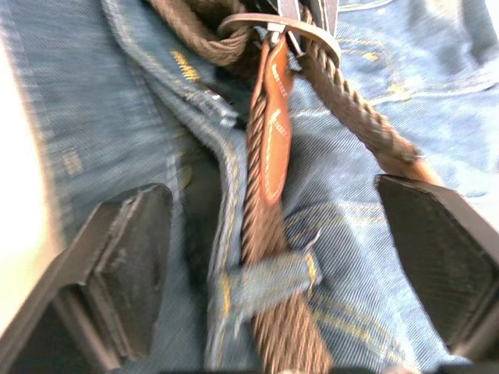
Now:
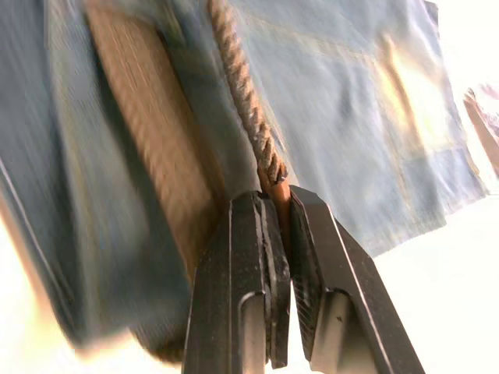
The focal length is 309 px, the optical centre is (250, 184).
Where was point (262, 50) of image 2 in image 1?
[381, 223]
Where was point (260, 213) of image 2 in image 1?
moved
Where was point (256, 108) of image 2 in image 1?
moved
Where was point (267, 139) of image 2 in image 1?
moved
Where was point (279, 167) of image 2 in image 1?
moved
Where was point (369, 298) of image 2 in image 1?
on the gripper
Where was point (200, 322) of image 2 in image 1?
on the gripper
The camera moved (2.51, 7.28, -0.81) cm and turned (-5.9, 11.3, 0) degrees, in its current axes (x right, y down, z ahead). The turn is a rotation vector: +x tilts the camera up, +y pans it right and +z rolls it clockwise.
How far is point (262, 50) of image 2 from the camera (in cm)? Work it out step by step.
Match in image 1: (381, 223)
Lens distortion: small
With the camera's turn undone = (381, 223) rotated by (5.9, -11.3, 0) degrees = (313, 190)
Shift in y = 190 - 50 = 140 px
Pixels from centre = 190 - 184 = 6 px
Depth = (focal length · move down - pixels from centre · move ahead) / shift = (309 · 7.28 - 6 · (-0.81)) / 140 = (2249.52 - (-4.86)) / 140 = 2254.38 / 140 = 16.1 cm
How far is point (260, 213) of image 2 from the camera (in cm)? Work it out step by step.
Match in image 1: it moved, so can't triangulate
Depth ≈ 7.6 cm
